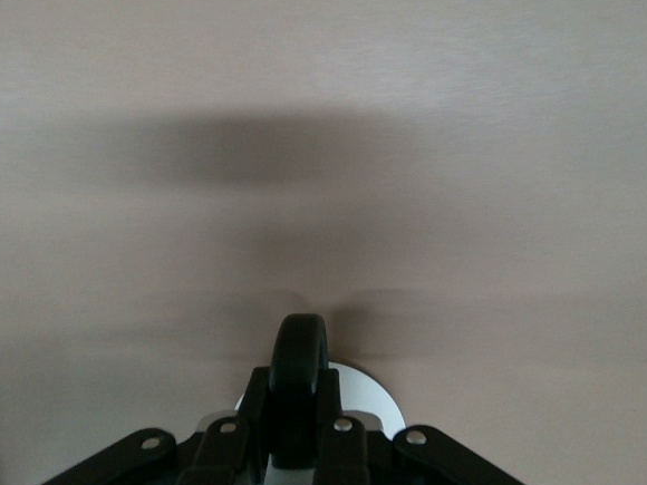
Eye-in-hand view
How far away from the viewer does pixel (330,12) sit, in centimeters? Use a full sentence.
From the lens, pixel (330,12) is about 17 cm away.
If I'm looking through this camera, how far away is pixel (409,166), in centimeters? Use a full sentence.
The estimated depth of pixel (409,166) from the camera is 19 cm.
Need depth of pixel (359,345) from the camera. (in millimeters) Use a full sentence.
In camera coordinates, pixel (359,345) has a depth of 213 mm.
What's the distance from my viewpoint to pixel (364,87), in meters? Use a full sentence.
Pixel (364,87) sits 0.18 m from the camera.
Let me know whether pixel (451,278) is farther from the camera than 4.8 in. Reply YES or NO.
YES.
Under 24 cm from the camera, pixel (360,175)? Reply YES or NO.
YES.
